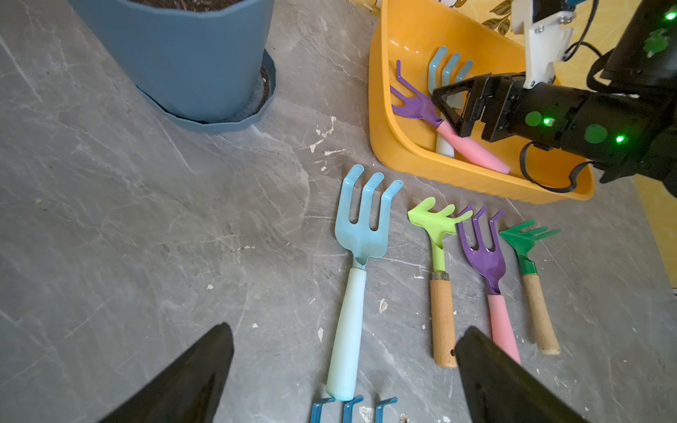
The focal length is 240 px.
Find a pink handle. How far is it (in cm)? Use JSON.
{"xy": [473, 152], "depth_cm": 29.8}
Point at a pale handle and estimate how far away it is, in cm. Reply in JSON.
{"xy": [546, 339], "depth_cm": 28.8}
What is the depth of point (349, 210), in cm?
27.1
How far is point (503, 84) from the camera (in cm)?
24.1
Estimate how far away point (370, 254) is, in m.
0.256
